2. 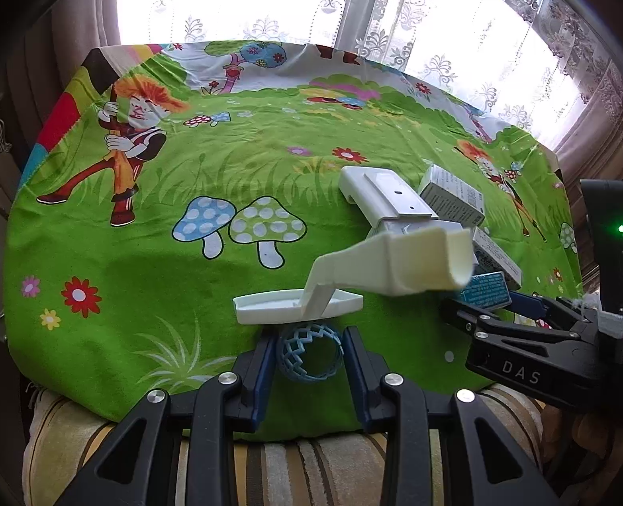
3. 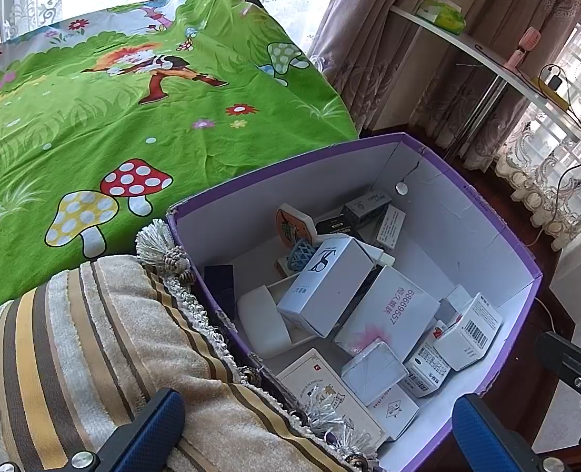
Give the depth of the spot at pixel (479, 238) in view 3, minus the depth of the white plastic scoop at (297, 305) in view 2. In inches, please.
9.2 inches

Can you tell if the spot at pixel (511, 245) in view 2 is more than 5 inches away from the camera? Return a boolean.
True

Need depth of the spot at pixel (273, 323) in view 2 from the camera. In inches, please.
4.4 inches

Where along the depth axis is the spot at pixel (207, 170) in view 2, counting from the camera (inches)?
8.3 inches

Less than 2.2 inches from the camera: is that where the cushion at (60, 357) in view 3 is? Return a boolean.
False

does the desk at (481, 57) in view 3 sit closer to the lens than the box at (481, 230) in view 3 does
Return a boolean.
False

